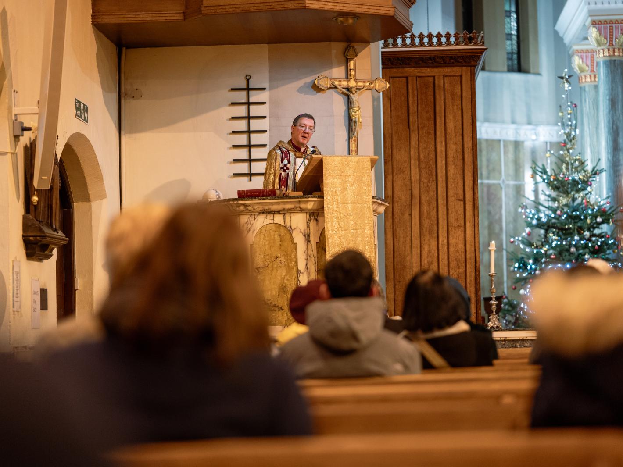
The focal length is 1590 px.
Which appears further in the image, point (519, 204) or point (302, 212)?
point (519, 204)

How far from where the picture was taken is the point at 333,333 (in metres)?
5.01

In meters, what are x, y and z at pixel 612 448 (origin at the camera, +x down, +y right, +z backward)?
(0.28, 0.39, -2.08)

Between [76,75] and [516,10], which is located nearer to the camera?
[76,75]

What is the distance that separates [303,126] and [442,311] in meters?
11.6

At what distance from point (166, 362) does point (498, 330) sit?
481 inches

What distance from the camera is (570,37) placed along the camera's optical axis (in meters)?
31.8

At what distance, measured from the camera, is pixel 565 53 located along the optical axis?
33.4m

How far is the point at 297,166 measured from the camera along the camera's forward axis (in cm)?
1711

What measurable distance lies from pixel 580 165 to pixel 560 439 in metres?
24.0

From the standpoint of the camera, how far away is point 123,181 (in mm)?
19964

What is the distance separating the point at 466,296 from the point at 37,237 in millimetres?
7969

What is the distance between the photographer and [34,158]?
1389cm

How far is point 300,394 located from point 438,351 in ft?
9.31

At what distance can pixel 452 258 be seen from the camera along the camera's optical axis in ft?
71.3

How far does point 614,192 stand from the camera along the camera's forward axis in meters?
28.8

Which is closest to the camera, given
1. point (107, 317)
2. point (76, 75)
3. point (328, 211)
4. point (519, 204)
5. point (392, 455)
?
point (392, 455)

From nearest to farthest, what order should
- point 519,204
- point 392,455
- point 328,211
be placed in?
1. point 392,455
2. point 328,211
3. point 519,204

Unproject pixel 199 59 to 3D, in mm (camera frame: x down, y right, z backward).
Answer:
(-2201, -1420, -20202)

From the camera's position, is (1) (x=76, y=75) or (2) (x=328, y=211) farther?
(1) (x=76, y=75)

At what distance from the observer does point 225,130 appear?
20.0 m

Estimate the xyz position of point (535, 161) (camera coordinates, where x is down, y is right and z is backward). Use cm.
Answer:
(-133, 412, -2943)

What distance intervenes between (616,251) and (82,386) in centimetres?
2295
